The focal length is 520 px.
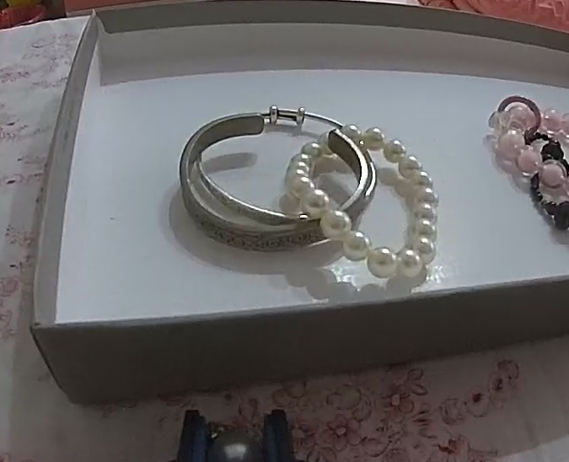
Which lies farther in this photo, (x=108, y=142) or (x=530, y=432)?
(x=108, y=142)

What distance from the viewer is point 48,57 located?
0.922 feet

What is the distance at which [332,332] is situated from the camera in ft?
0.39

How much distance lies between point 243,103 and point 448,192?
0.10m

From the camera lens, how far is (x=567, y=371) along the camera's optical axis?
146 millimetres

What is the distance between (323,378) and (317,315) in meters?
0.03

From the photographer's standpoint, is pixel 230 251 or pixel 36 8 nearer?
pixel 230 251

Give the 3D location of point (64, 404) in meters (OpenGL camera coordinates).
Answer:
(-0.059, -0.045, -0.124)

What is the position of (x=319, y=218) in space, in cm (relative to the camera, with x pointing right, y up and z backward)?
(1.1, 0.4, -16.4)

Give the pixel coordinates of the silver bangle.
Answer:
[238, 176]

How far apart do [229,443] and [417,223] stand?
0.10 metres

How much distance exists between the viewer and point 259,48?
27.2 centimetres

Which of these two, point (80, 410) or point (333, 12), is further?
point (333, 12)

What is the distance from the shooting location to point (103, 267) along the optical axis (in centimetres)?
15.8

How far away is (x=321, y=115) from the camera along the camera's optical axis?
9.32 inches

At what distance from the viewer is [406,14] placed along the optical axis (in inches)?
11.17

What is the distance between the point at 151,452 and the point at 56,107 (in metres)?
0.19

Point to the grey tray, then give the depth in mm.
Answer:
[322, 357], 128 mm

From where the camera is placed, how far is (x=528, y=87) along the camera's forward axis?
0.972 feet

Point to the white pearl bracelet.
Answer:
(394, 210)

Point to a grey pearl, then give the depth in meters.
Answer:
[235, 460], 0.109 meters
